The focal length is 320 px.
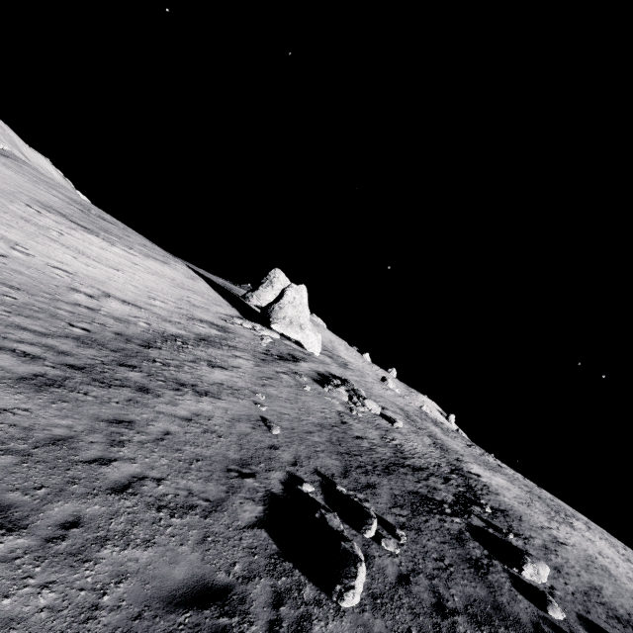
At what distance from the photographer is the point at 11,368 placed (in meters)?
9.30

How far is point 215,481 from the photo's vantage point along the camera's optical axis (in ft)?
29.3

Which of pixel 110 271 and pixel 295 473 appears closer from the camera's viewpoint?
pixel 295 473

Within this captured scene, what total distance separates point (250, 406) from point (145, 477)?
22.7ft

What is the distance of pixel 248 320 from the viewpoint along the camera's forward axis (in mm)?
30516

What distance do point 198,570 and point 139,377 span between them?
8.32 metres

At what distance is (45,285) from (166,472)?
13181 mm

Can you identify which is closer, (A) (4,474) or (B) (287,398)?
(A) (4,474)

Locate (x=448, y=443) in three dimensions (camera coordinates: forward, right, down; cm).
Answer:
(2594, 1082, 1042)

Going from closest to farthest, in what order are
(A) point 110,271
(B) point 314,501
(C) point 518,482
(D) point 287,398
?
(B) point 314,501
(D) point 287,398
(A) point 110,271
(C) point 518,482

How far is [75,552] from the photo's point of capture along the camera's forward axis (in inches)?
214

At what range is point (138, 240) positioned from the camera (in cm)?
3700

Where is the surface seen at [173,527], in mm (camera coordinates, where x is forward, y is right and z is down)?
(6879, -3106, 4590)

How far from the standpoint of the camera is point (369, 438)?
17.5 m

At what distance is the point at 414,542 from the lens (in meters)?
10.3

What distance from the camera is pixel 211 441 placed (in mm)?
10773

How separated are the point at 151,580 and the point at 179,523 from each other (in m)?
1.46

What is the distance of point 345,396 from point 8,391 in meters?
17.4

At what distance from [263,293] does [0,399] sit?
35309 millimetres

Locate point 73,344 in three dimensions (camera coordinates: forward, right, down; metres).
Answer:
(12.30, -9.43, 1.10)

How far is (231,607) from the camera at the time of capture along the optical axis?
5.74m

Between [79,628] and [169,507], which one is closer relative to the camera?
[79,628]

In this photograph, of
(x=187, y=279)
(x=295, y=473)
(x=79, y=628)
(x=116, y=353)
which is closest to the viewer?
(x=79, y=628)
